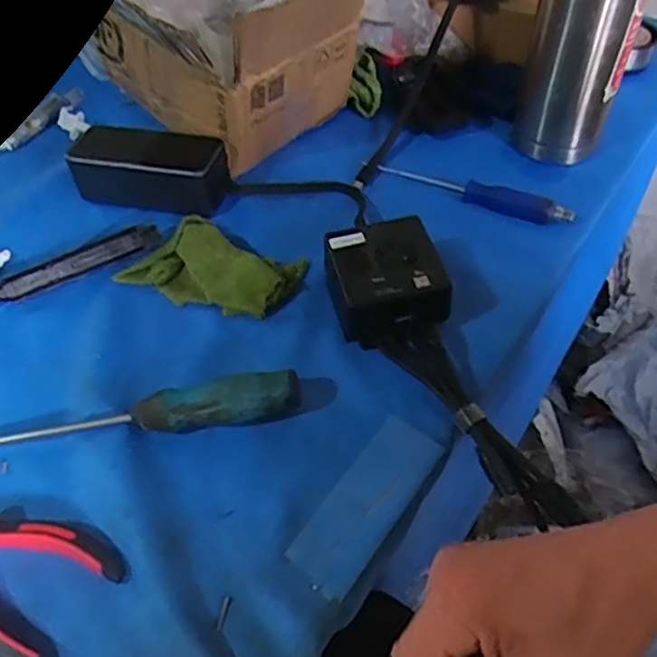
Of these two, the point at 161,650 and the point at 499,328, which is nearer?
the point at 161,650

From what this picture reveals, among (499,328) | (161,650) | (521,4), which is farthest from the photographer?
(521,4)

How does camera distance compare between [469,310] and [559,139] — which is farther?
[559,139]

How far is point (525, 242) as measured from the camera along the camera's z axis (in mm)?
509

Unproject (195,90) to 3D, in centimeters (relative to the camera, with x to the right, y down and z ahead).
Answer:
(-11.2, -19.9, 53.0)

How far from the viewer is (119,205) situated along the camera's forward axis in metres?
0.557

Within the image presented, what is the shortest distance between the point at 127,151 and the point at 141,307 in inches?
5.75

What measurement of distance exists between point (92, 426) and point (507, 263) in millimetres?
327

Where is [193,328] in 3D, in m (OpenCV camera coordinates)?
(-0.099, 0.000, 0.463)

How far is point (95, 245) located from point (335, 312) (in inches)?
8.05

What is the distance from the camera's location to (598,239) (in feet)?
2.680

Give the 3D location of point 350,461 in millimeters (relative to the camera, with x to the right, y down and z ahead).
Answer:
(14, 83, 395)

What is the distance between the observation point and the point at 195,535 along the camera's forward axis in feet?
1.201

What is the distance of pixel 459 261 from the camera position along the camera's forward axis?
496mm

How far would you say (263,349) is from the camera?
0.455m

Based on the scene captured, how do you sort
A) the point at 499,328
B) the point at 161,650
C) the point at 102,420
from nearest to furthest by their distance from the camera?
1. the point at 161,650
2. the point at 102,420
3. the point at 499,328

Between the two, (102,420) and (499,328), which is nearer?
(102,420)

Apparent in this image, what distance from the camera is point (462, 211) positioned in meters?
0.532

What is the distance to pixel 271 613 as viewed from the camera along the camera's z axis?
1.117ft

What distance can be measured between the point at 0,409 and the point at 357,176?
1.123 feet

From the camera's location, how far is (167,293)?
19.25 inches

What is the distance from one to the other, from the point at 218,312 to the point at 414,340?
0.149 m

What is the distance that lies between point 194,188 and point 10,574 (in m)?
0.315
